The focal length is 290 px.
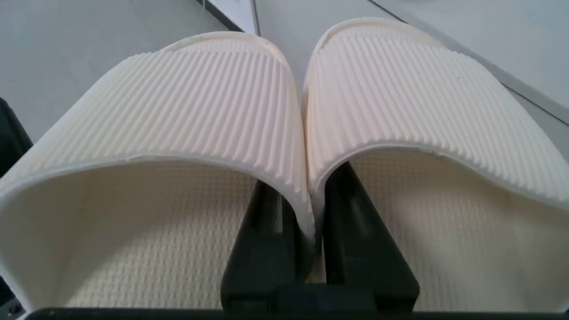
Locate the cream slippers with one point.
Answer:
[204,116]

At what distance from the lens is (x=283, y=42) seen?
509 mm

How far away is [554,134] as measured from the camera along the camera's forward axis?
0.270 m
